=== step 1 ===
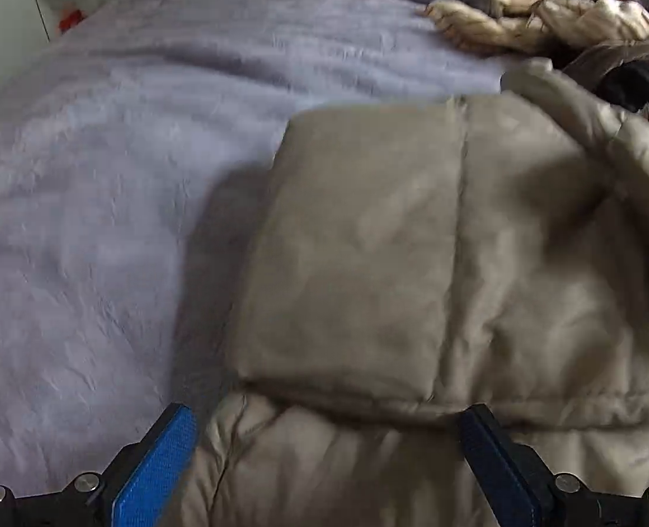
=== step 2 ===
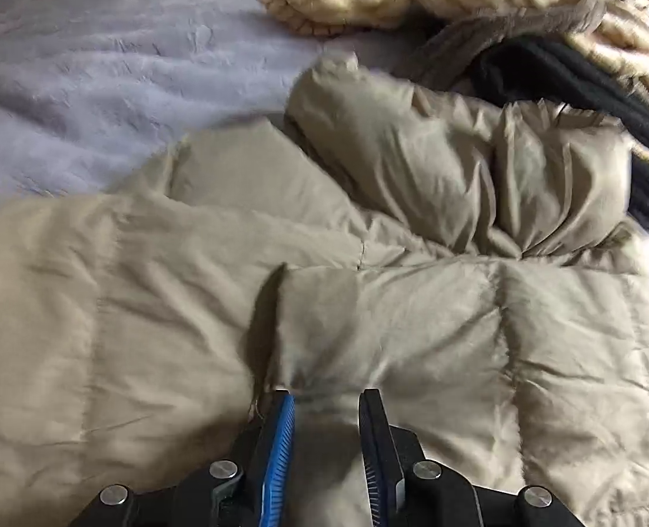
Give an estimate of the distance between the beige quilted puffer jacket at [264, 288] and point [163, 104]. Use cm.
Roughly 20.9cm
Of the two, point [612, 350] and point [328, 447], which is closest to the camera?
Point [328, 447]
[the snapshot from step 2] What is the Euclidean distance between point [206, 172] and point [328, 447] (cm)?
Roughly 13.1cm
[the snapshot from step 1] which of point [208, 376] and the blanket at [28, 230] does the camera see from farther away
The blanket at [28, 230]
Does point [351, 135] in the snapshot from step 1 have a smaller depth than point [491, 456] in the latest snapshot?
No
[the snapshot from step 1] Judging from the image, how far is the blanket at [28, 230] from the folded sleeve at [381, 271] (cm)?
Roughly 25.8cm
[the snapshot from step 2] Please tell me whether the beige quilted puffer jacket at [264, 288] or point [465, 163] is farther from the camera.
Point [465, 163]
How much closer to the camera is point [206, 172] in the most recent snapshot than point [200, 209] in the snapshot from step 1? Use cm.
4.7cm
